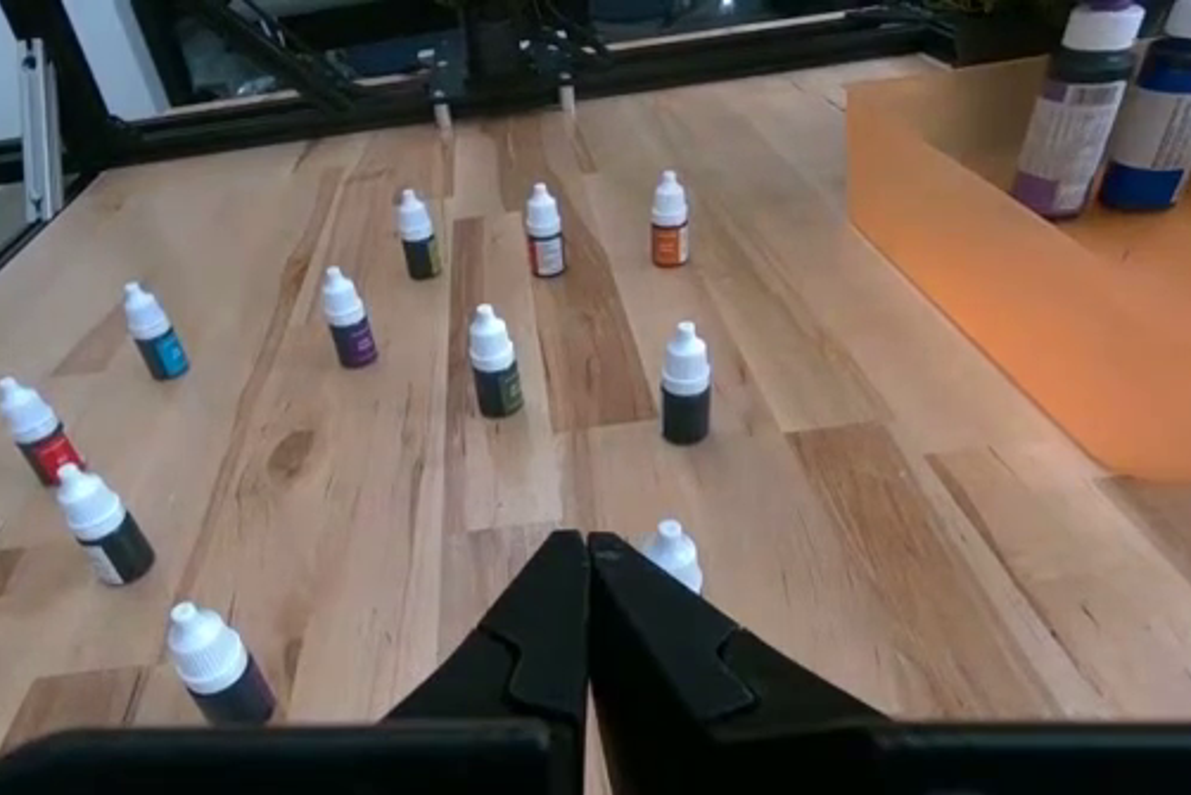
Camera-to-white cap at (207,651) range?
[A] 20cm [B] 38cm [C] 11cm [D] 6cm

A

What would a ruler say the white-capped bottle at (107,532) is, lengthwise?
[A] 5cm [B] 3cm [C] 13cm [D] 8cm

A

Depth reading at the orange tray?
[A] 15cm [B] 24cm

B

